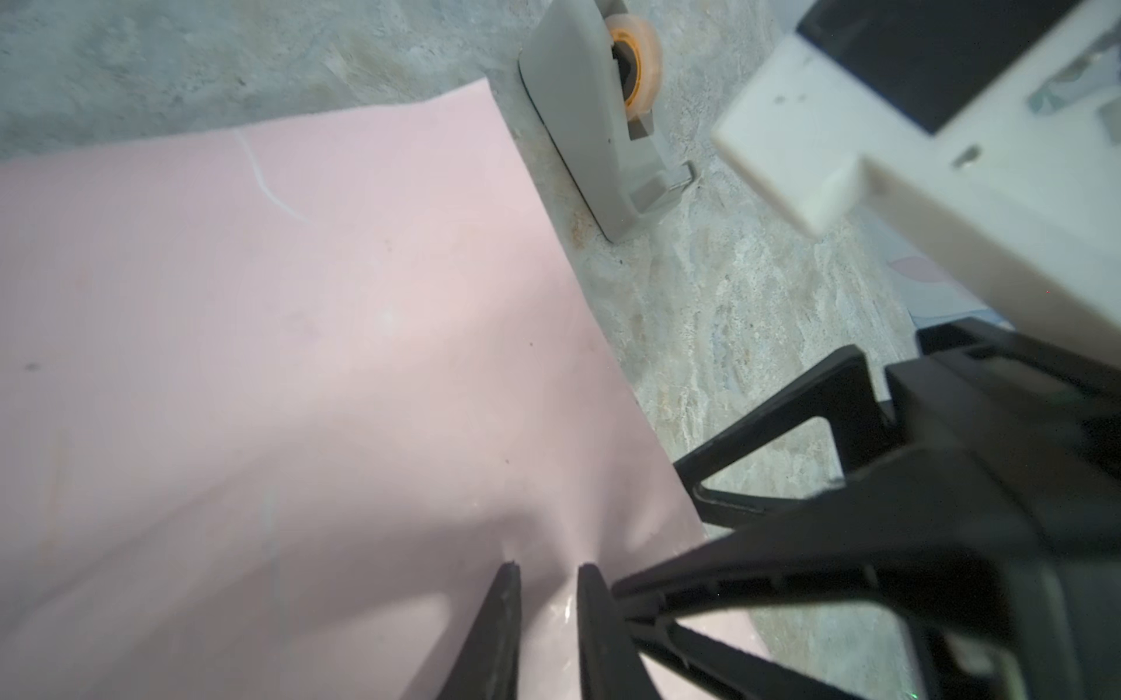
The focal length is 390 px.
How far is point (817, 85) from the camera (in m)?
0.073
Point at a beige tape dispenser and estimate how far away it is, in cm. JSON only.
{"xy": [582, 121], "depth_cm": 21.4}
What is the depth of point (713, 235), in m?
0.293
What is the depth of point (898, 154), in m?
0.069
